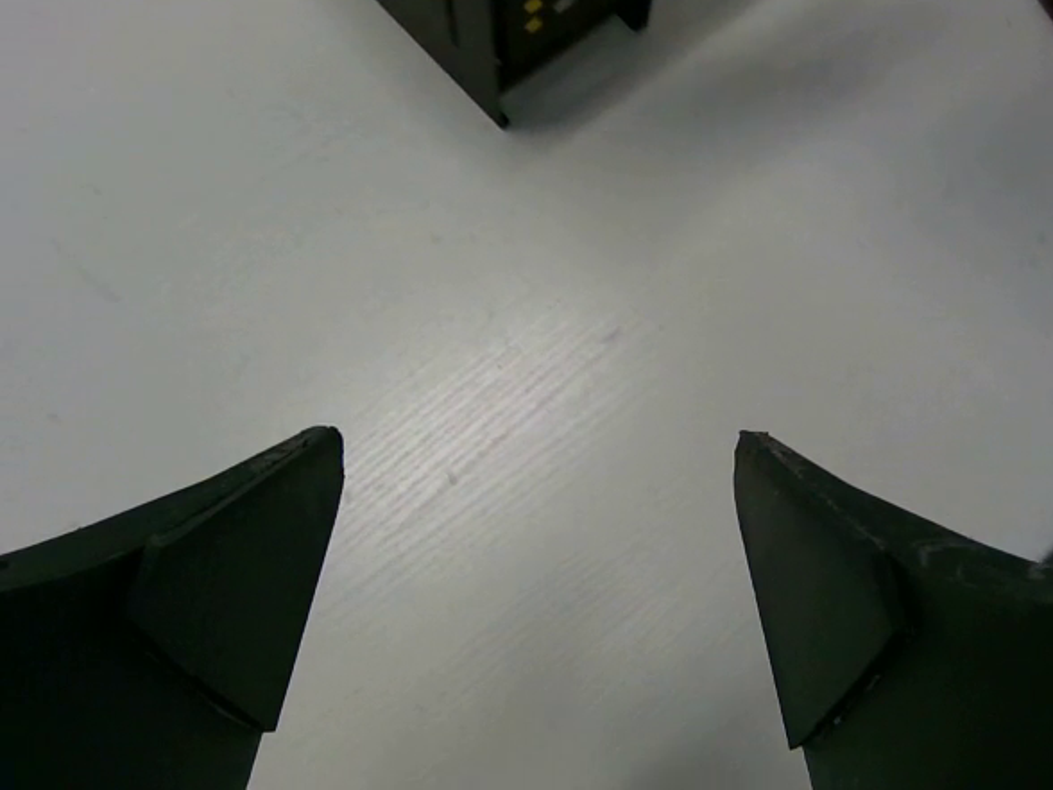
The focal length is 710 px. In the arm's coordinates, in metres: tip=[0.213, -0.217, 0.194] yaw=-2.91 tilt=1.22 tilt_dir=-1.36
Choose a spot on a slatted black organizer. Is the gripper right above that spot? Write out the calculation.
Slatted black organizer: at (491, 0)
Where the gripper would land: (530, 534)
Offset right in the picture ≈ -0.020 m
Offset up in the picture ≈ 0.210 m
Picture right, in the arm's axes = (cos(yaw), sin(yaw)) = (cos(-2.91), sin(-2.91)) = (-0.973, -0.230)
Picture up, in the arm's axes = (-sin(yaw), cos(yaw)) = (0.230, -0.973)
Move = offset right × picture right + offset up × picture up = -0.020 × (-0.973, -0.230) + 0.210 × (0.230, -0.973) = (0.068, -0.200) m
Goal = tip + move = (0.213, -0.217) + (0.068, -0.200) = (0.281, -0.417) m
Distance to move = √(0.068² + (-0.200)²) = 0.211 m
Lined up (within 0.02 m)? 0.211 ≥ 0.02, so no
